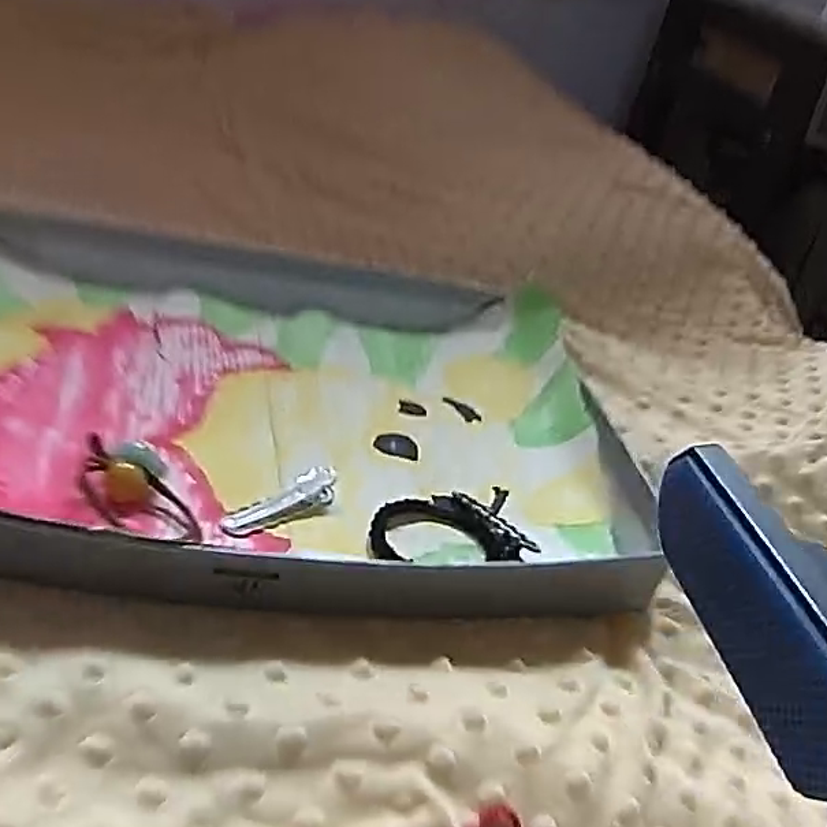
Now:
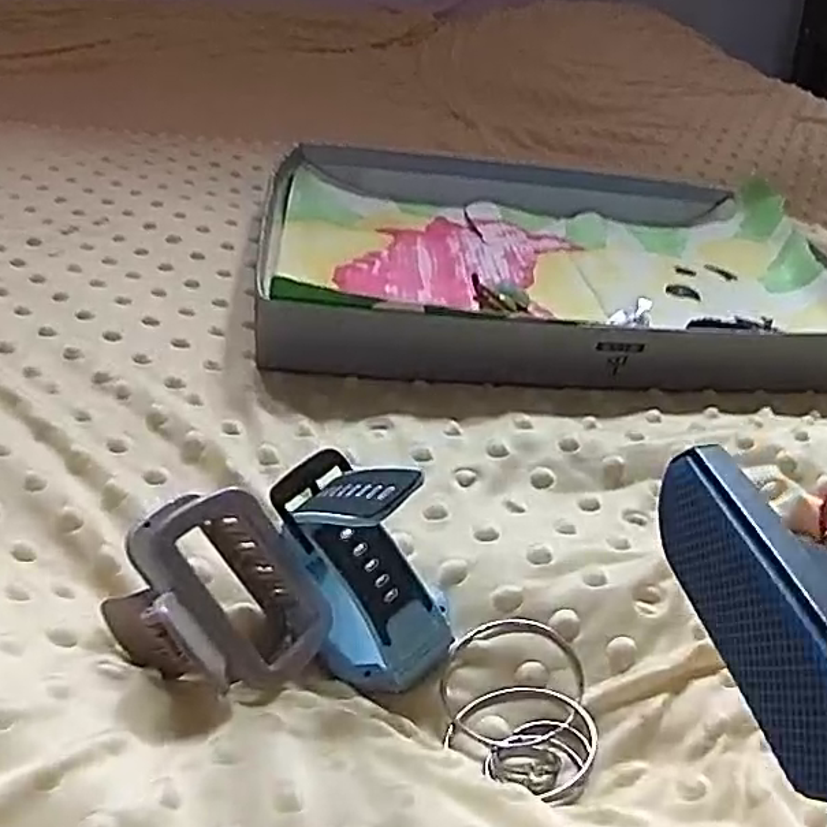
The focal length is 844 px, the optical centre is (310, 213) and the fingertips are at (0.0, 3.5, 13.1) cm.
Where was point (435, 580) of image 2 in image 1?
out of view
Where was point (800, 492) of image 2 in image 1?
[446, 809]
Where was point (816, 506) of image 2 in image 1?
out of view
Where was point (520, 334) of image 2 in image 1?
[107, 551]
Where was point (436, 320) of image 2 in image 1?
out of view
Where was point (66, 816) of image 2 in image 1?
out of view
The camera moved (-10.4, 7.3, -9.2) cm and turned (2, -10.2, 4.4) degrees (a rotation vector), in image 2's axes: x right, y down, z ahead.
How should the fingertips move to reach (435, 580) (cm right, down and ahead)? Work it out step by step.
In image 1: out of view, so can't triangulate
Estimated depth ≈ 25.9 cm
Right of the camera ≈ 4.1 cm
Down from the camera ≈ 12.2 cm
From the fingertips = (right, down, depth) − fingertips = (4.1, 12.2, 25.9) − (0.0, 3.5, 13.1) = (4.1, 8.7, 12.8) cm
Would closing now pinch that exact spot? no
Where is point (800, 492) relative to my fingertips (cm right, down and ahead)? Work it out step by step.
In image 1: (446, 809)
Lens distortion: too large to triangulate
Estimated depth ≈ 28.3 cm
Right of the camera ≈ 19.6 cm
Down from the camera ≈ 11.2 cm
From the fingertips = (right, down, depth) − fingertips = (19.6, 11.2, 28.3) − (0.0, 3.5, 13.1) = (19.6, 7.7, 15.2) cm
Would closing now pinch that exact spot? no
